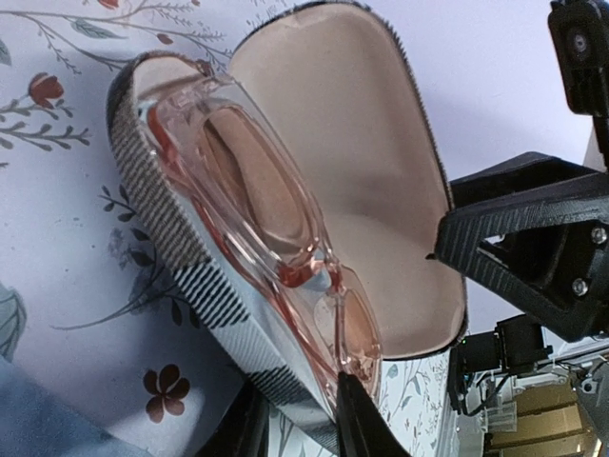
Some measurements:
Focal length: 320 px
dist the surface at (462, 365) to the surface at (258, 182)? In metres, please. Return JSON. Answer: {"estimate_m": 0.471}
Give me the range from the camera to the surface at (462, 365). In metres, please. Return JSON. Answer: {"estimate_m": 0.415}
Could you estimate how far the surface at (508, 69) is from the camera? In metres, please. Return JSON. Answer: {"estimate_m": 0.444}
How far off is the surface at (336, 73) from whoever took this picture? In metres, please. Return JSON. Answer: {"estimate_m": 0.097}
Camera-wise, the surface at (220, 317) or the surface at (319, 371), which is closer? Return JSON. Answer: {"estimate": "surface at (220, 317)"}
